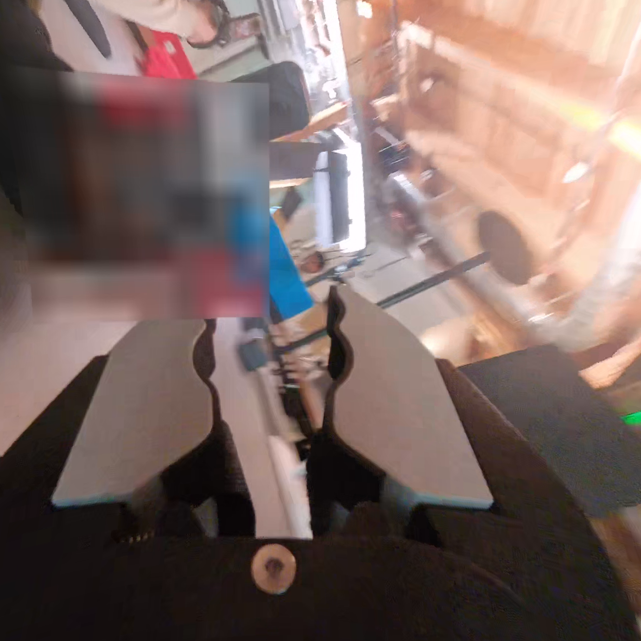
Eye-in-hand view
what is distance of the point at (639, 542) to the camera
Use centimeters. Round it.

438 centimeters

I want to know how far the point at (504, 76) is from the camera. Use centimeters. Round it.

308 centimeters

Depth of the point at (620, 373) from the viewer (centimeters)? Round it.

236 centimeters

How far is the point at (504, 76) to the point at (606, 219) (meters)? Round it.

1.45 meters

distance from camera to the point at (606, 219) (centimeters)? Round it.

342 centimeters

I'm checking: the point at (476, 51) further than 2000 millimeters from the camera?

Yep

